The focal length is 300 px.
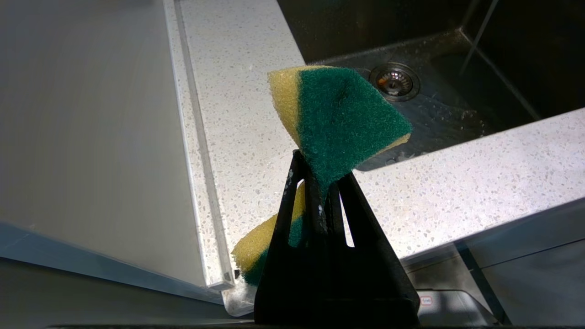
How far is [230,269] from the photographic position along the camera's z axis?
0.939ft

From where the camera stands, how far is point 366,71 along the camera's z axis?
71.8 cm

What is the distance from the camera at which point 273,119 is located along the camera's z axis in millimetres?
372

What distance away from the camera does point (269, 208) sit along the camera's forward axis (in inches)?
12.48
